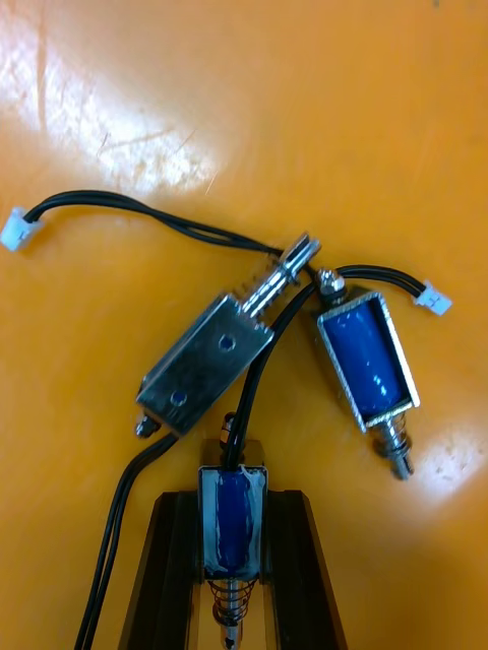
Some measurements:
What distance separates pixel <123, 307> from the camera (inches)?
3.7 inches
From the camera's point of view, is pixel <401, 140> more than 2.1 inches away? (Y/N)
Y
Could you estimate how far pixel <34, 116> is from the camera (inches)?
3.3 inches
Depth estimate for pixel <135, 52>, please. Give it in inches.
3.4 inches
